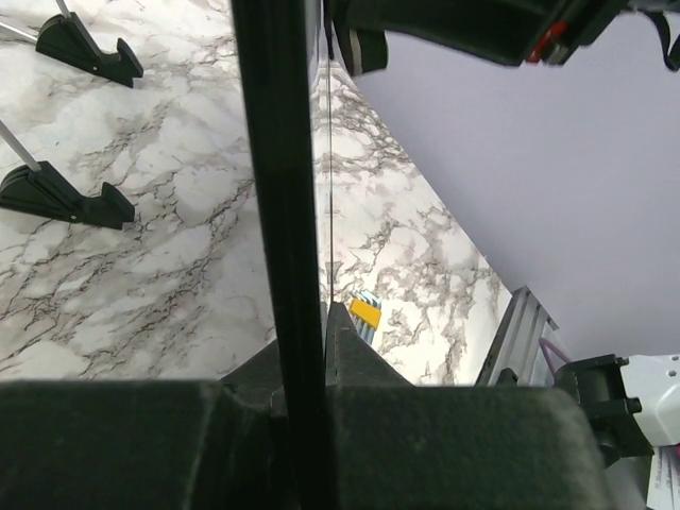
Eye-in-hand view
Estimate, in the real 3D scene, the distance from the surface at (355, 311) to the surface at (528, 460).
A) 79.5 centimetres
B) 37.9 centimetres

B

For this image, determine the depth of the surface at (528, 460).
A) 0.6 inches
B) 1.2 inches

B

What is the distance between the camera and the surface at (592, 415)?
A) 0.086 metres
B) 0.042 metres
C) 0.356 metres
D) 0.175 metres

C

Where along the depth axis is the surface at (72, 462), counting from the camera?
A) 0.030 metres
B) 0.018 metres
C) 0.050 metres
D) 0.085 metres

A

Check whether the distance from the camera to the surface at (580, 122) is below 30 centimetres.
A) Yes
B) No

B

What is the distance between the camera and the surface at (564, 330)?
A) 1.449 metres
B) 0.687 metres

B

